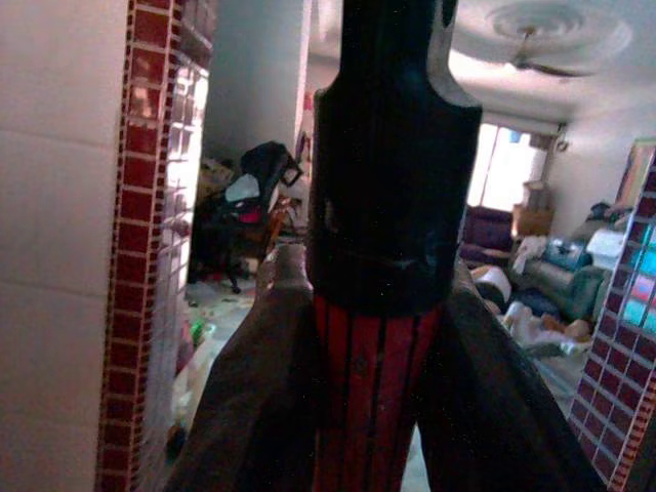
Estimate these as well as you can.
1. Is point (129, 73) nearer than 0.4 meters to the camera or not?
no
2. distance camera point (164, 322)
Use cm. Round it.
72 centimeters
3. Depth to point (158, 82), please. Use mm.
533 millimeters
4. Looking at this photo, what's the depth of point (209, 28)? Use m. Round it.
0.63 meters
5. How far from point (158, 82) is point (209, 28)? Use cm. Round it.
16 centimeters
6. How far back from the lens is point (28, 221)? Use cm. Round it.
62 centimeters
